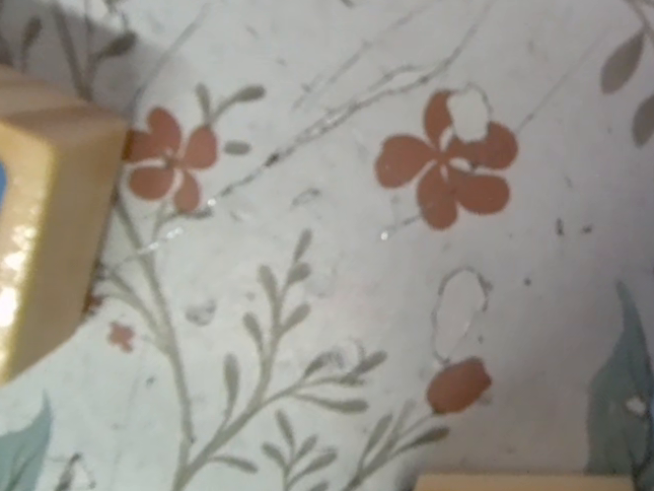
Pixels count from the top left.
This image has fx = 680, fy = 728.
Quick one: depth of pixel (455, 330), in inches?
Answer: 3.6 in.
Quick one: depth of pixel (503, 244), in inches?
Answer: 3.4 in.
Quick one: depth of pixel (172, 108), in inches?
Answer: 3.7 in.
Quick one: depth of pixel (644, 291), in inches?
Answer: 3.2 in.
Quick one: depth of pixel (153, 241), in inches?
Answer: 4.0 in.
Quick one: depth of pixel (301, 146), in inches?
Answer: 3.6 in.
